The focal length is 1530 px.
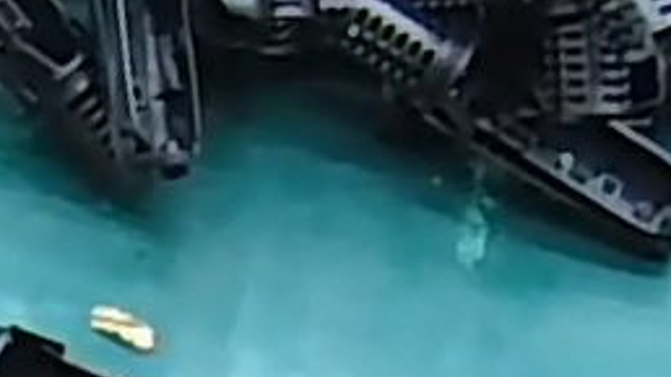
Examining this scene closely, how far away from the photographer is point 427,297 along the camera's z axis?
45.9 cm

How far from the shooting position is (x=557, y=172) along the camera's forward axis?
474 mm

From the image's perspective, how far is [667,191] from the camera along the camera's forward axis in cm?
47.4

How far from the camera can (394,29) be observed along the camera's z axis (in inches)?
18.40

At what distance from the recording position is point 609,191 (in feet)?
1.57

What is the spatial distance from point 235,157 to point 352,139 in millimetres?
39

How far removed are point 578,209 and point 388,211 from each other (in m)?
0.06

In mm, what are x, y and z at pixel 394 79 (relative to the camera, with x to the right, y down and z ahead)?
(18, -34, 473)

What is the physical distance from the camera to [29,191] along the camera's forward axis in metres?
0.47

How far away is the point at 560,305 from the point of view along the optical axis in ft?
1.52

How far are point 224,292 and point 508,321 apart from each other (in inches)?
3.27

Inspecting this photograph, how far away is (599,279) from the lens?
470 mm

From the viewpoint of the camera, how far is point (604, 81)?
1.468ft

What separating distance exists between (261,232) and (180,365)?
2.14 inches

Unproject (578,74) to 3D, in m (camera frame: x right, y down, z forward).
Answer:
(0.069, -0.033, 0.447)

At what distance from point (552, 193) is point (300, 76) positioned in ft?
0.31

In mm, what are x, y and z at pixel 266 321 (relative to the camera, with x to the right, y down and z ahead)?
(-20, 39, 448)

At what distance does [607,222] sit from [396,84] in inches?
2.98

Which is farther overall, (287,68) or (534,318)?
(287,68)
